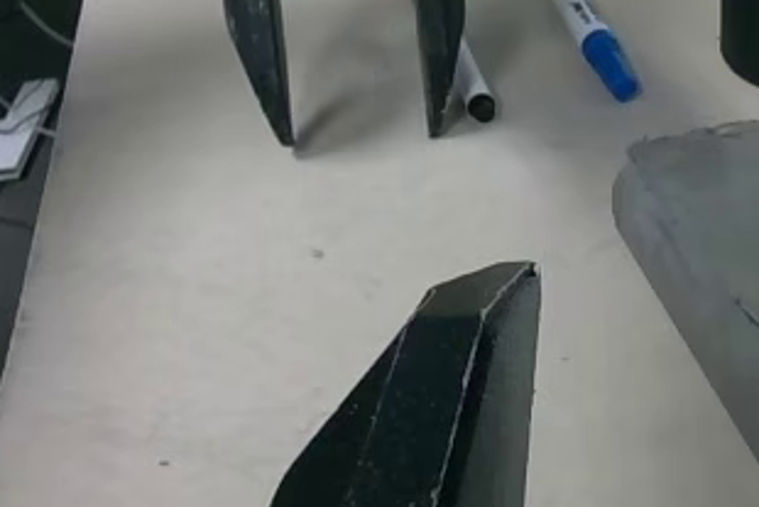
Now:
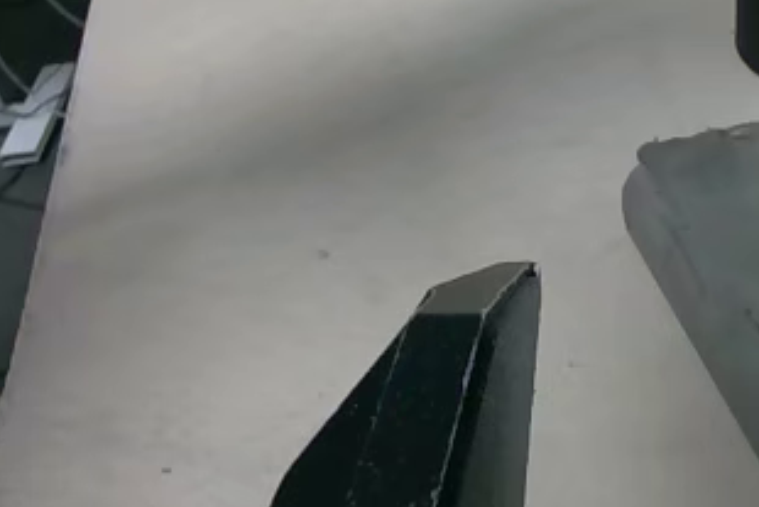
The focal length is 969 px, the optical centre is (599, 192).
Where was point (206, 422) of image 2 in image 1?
[203, 417]
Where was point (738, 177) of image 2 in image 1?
[726, 174]
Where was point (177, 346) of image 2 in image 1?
[172, 344]
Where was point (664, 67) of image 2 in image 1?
[651, 71]
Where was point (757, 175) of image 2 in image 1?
[745, 171]
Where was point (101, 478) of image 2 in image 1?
[98, 473]
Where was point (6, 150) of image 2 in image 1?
out of view
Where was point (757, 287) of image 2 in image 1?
[747, 279]
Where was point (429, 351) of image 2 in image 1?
on the gripper
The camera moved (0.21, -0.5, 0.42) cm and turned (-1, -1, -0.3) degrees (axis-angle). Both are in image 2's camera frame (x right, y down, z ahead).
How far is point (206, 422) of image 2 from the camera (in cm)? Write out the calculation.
Match in image 1: (203, 417)
Lens distortion: small
With the camera's turn undone = (203, 417) rotated by (1, 1, 0.3) degrees = (223, 396)
Parallax in y = 396 - 422 = -26 px
Pixels from centre = 396 - 192 = 204 px
Depth = (focal length * move down - pixels from centre * move ahead) / parallax = (969 * (-0.5) - 204 * 0.42) / (-26) = (-484.5 - 85.68) / (-26) = -570.18 / (-26) = 21.9 cm
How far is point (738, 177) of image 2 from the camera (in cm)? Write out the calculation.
Match in image 1: (726, 174)
Lens distortion: small
With the camera's turn undone = (726, 174) rotated by (1, 1, 0.3) degrees = (743, 158)
Parallax in y = 158 - 177 = -19 px
Pixels from centre = 158 - 192 = -34 px
Depth = (focal length * move down - pixels from centre * move ahead) / parallax = (969 * (-0.5) - (-34) * 0.42) / (-19) = (-484.5 - (-14.28)) / (-19) = -470.22 / (-19) = 24.7 cm
